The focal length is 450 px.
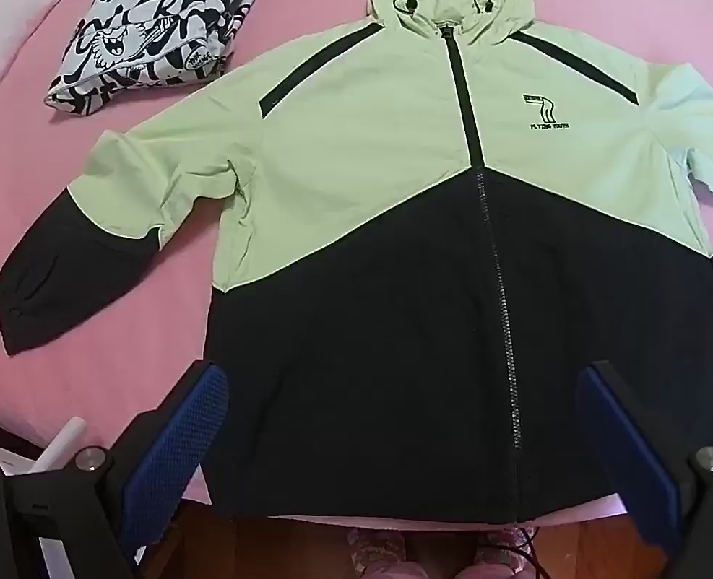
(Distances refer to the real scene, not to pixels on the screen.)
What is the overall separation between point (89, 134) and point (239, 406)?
56.5cm

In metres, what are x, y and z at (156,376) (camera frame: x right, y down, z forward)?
(-0.242, 0.108, 0.491)

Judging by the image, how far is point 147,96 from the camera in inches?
26.56

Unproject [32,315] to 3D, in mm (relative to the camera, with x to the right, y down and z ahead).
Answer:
(-480, 52, 528)

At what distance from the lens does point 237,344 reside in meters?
0.486

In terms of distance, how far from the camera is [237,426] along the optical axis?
1.482 ft

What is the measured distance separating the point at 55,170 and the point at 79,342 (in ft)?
1.114

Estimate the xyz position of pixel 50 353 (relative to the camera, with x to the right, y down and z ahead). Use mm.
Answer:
(-435, 100, 516)

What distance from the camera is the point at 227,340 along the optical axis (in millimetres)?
489

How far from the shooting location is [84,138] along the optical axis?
655mm

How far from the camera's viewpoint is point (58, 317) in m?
0.525

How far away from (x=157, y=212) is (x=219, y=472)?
0.325 m

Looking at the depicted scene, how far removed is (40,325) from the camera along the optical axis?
0.524 metres

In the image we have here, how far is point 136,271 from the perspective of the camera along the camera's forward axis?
52.6 centimetres

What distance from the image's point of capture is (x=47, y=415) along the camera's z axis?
1.597ft

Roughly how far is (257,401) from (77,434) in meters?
0.249
